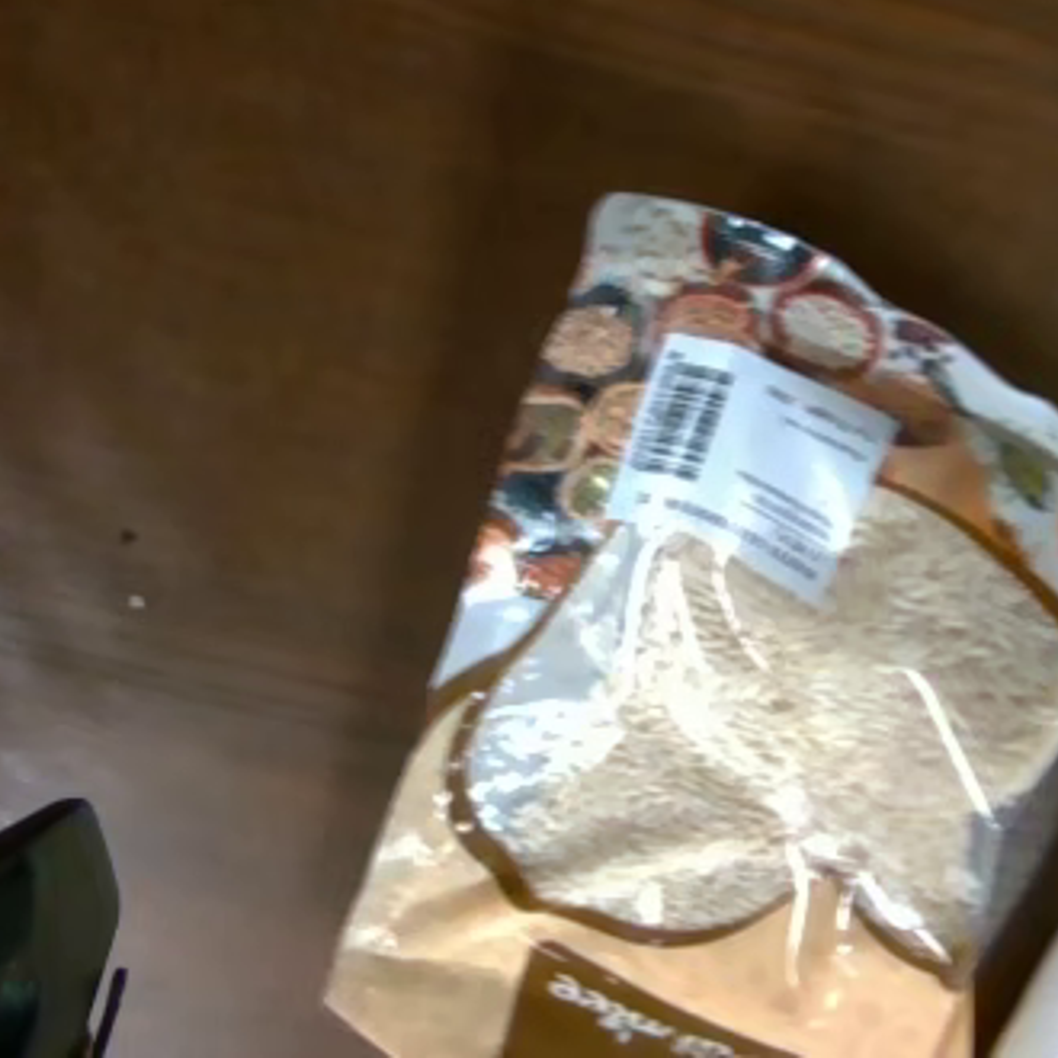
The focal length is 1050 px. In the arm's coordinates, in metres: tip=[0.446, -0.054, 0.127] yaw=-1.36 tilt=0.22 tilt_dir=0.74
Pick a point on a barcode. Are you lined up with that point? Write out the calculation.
Barcode: pixel (690, 389)
Spot straight below the gripper: (699, 500)
Offset right in the picture ≈ -0.002 m
Offset up in the picture ≈ 0.023 m
Picture right, in the arm's axes = (cos(yaw), sin(yaw)) = (cos(-1.36), sin(-1.36)) = (0.209, -0.978)
Picture up, in the arm's axes = (-sin(yaw), cos(yaw)) = (0.978, 0.209)
Move = offset right × picture right + offset up × picture up = -0.002 × (0.209, -0.978) + 0.023 × (0.978, 0.209) = (0.022, 0.007) m
Target = tip + move = (0.446, -0.054) + (0.022, 0.007) = (0.468, -0.047) m
Distance to move = √(0.022² + 0.007²) = 0.023 m
Lined up (within 0.02 m)? 0.023 ≥ 0.02, so no
